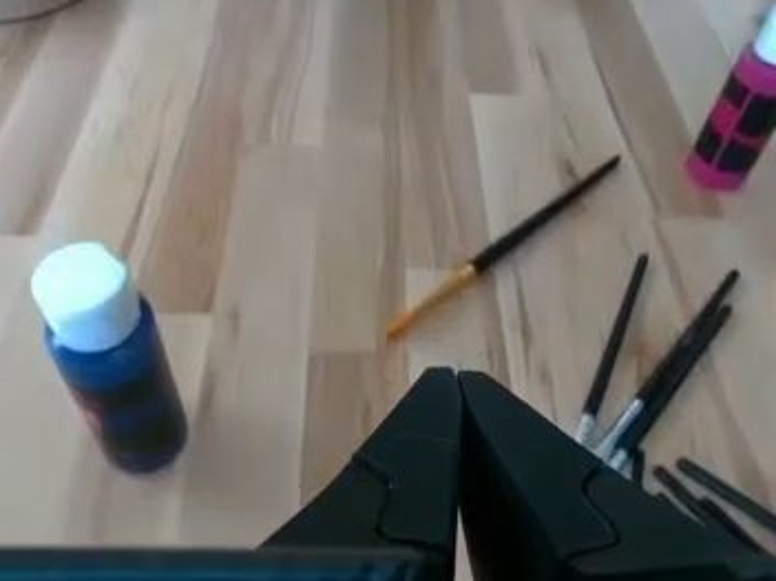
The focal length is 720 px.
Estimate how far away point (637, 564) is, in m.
0.06
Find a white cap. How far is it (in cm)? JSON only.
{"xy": [85, 292], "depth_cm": 20.3}
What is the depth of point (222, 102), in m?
0.42
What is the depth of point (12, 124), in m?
0.40
